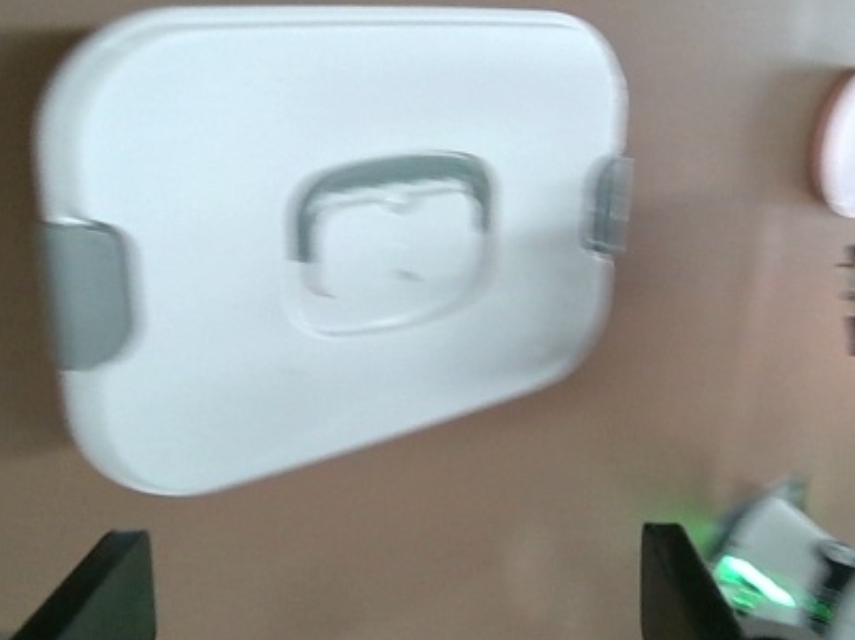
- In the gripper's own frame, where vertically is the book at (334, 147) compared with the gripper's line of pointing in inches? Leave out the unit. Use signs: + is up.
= not in frame
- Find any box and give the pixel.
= (331, 242)
